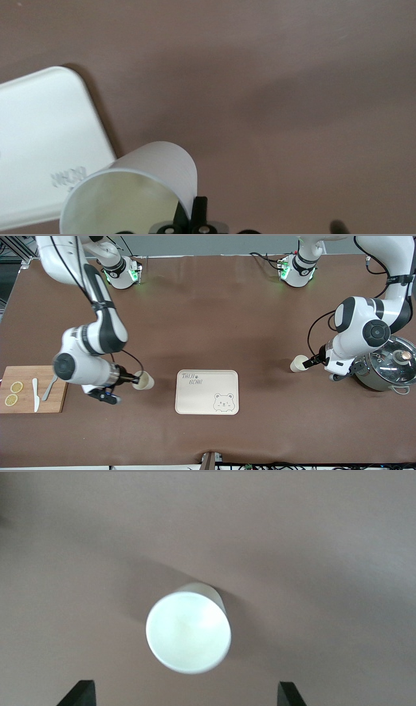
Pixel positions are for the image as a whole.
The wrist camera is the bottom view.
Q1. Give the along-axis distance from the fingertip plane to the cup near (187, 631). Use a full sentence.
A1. The cup near (187, 631) lies ahead of the gripper tips, along the gripper axis, by 134 millimetres.

